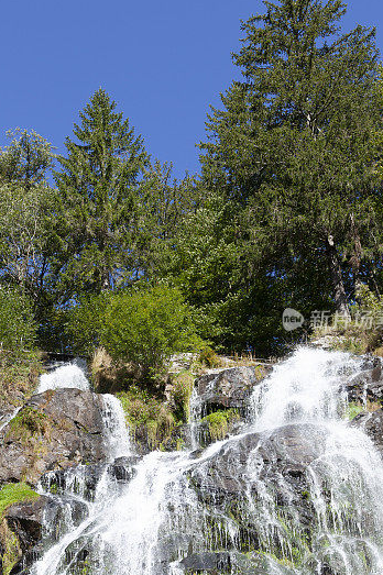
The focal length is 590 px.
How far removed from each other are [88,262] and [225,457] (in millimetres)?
13775

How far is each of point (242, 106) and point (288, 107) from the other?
10.3 feet

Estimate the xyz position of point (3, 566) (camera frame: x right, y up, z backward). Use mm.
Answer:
(-3827, -5704, -11549)

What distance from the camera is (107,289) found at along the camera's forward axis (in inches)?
1016

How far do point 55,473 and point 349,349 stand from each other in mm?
10319

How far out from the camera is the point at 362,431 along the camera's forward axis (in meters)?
14.5

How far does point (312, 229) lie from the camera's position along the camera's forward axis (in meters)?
24.1

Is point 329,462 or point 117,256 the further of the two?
point 117,256

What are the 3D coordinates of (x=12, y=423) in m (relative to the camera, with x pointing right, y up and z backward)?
(-5.16, -3.94, -16.56)

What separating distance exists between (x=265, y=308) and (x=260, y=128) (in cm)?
830

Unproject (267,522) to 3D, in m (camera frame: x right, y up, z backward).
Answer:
(1.59, -4.92, -12.12)

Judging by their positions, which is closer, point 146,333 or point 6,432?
point 6,432

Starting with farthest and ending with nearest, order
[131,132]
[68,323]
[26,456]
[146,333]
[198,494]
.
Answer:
[131,132]
[68,323]
[146,333]
[26,456]
[198,494]

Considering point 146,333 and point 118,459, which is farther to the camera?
point 146,333

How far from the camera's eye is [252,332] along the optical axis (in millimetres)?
26818

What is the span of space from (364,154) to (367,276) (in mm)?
5226

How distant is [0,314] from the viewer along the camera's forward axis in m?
21.8

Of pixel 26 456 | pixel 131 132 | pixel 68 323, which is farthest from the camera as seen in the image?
pixel 131 132

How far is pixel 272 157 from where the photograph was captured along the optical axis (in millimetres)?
26476

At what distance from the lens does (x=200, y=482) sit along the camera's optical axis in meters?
13.4

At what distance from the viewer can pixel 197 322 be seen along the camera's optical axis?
25.3m

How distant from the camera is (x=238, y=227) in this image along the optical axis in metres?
26.0

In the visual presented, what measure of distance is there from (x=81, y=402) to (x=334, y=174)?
13.5 m
